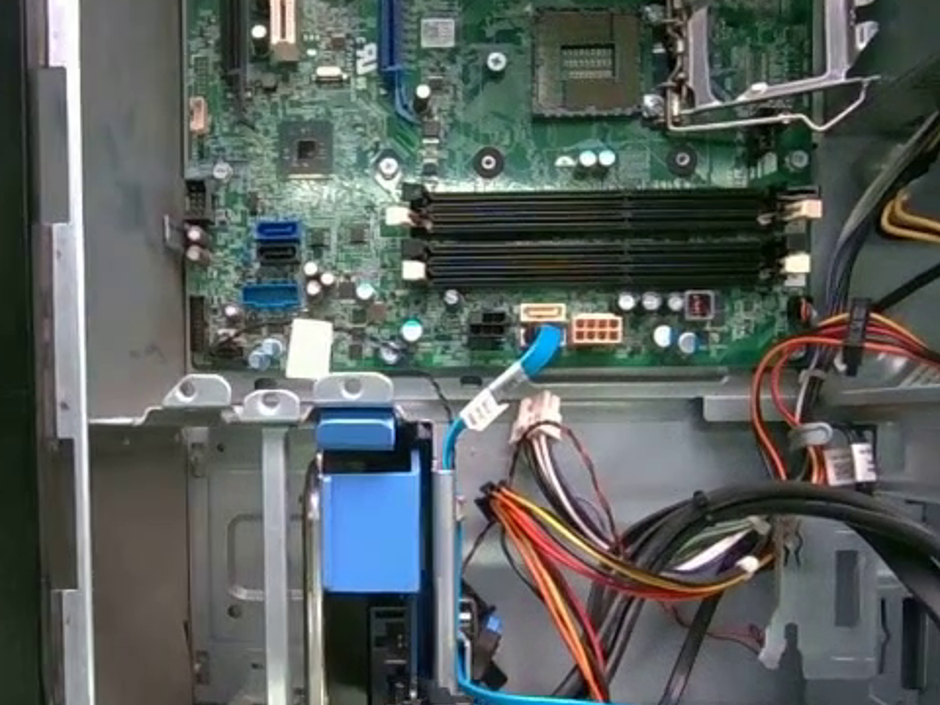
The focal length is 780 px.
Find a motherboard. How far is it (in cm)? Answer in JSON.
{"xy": [443, 165], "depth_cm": 30.5}
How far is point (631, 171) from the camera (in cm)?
30.1
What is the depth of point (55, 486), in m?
0.161
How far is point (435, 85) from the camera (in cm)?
30.3
